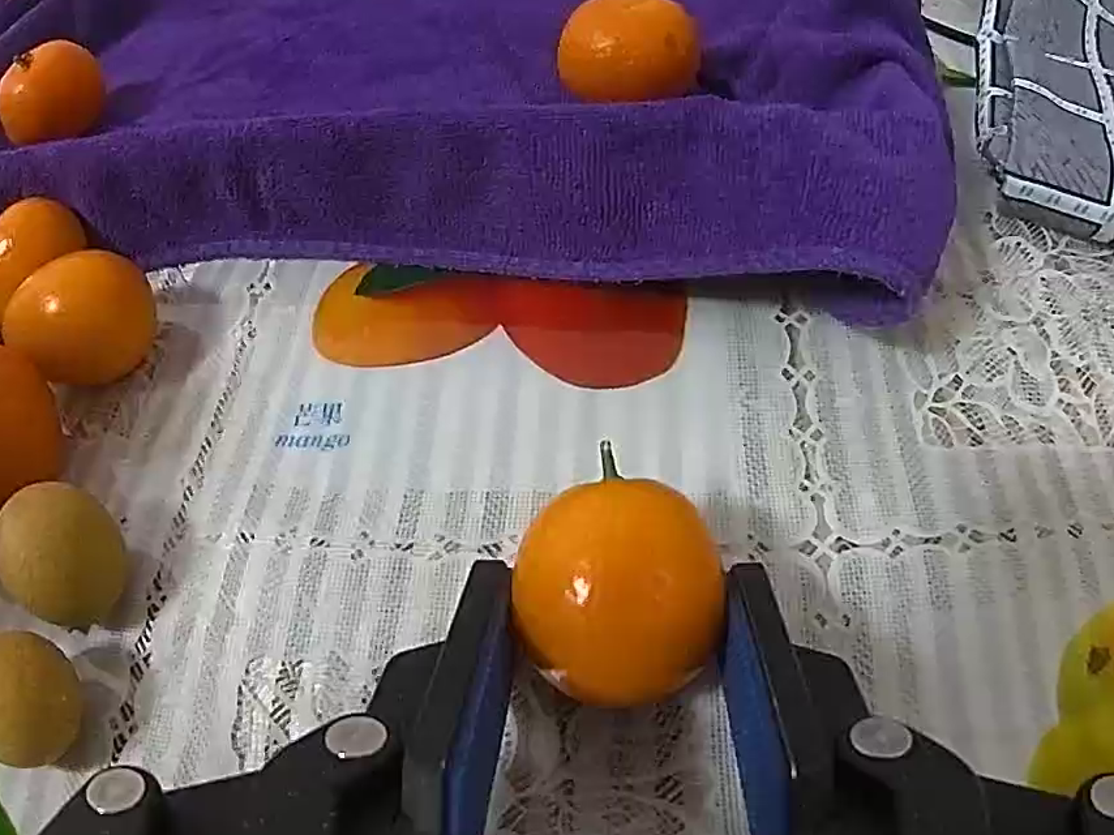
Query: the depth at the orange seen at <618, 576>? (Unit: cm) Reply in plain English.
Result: The orange seen at <618, 576> appears at a camera distance of 10.0cm.
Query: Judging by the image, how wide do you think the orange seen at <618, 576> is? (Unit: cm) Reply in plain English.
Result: To grasp the orange seen at <618, 576>, the gripper must open about 3.0cm.
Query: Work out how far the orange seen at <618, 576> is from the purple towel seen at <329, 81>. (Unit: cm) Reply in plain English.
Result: Between the orange seen at <618, 576> and the purple towel seen at <329, 81>, the distance is 21.2cm.
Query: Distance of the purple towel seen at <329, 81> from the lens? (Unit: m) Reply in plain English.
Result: The purple towel seen at <329, 81> is at a depth of 0.242m.
